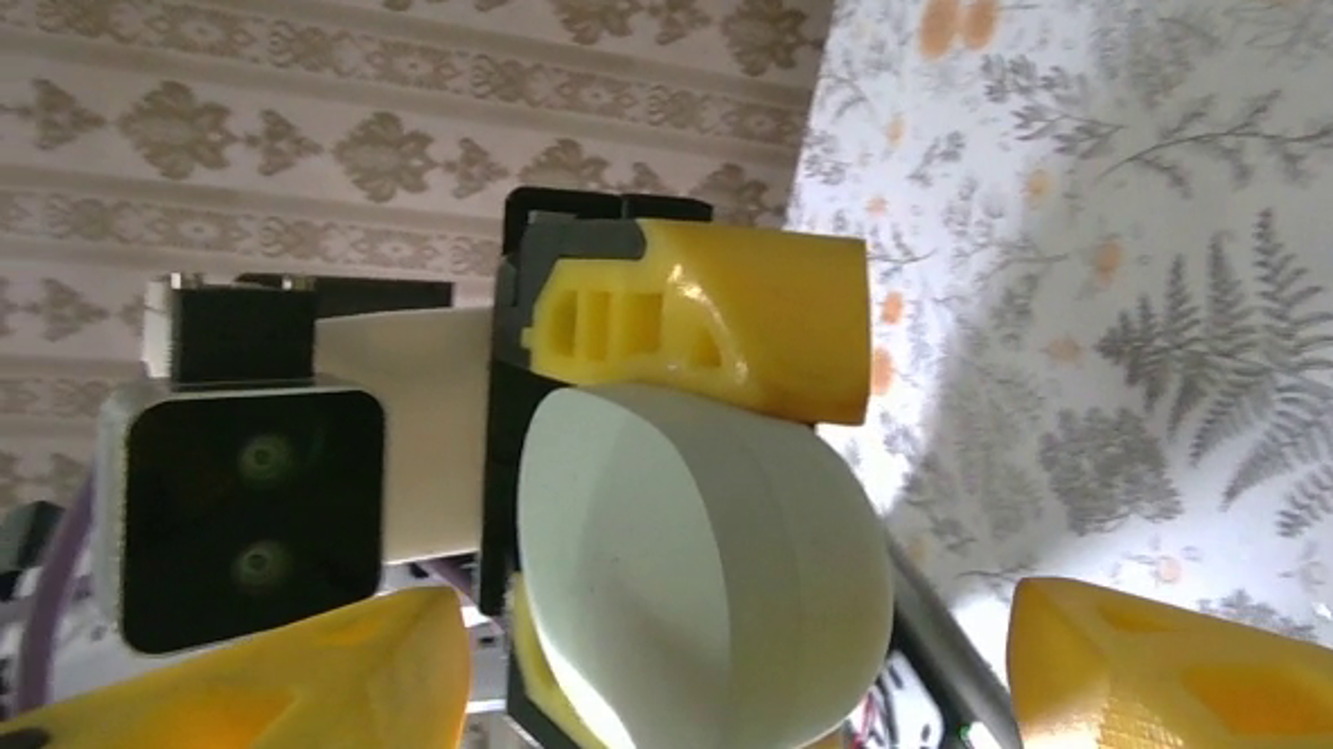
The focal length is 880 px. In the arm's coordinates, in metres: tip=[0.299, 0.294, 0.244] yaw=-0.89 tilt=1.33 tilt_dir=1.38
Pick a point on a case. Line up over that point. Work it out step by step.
Case: pixel (702, 580)
Spot straight below the gripper: (739, 623)
Offset right in the image ≈ 0.008 m, ignoring height (the point only appears left of the landing spot because of the viewpoint)
Offset up in the image ≈ 0.003 m
Image right, in the arm's axes = (cos(yaw), sin(yaw)) = (cos(-0.89), sin(-0.89)) = (0.629, -0.777)
Image up, in the arm's axes = (-sin(yaw), cos(yaw)) = (0.777, 0.629)
Move = offset right · image right + offset up · image up = 0.008 · (0.629, -0.777) + 0.003 · (0.777, 0.629) = (0.007, -0.004) m
New position = tip + move = (0.299, 0.294) + (0.007, -0.004) = (0.306, 0.290) m
Distance to move = √(0.007² + (-0.004)²) = 0.008 m
Lined up to begin with (within 0.02 m)? 0.008 < 0.02, so yes
